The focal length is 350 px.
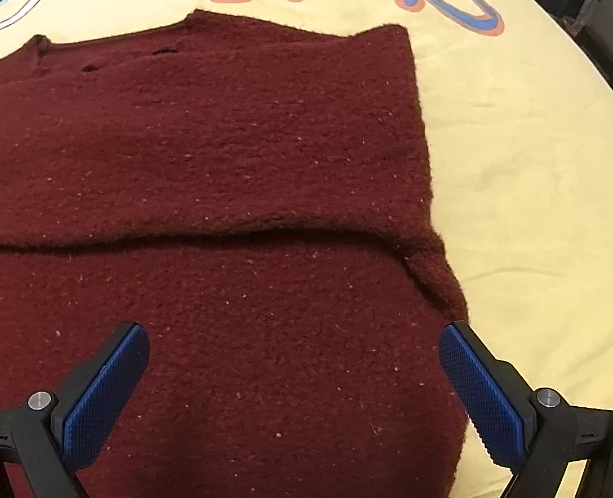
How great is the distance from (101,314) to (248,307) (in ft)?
0.26

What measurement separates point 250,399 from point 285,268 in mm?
67

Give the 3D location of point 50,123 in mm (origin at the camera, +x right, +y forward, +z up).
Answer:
(-185, 190, 87)

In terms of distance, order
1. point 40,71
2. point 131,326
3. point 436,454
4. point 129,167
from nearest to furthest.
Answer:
point 131,326 < point 436,454 < point 129,167 < point 40,71

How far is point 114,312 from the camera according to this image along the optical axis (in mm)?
161

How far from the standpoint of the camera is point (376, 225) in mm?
174

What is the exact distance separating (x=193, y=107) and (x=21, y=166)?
134mm

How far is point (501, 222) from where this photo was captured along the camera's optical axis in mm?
202

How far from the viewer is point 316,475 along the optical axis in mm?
142

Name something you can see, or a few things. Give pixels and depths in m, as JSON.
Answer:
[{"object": "yellow bed cover", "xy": [558, 175], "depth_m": 0.222}]

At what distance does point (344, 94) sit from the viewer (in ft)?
0.66

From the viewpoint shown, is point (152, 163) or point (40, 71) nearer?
point (152, 163)

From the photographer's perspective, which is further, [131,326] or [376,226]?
[376,226]

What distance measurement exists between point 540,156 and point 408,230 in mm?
155

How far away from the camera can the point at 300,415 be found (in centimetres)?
15.2

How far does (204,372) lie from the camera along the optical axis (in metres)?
0.15

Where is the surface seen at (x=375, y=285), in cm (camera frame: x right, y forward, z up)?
(3.5, 17.7, -1.9)

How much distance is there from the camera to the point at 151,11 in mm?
259
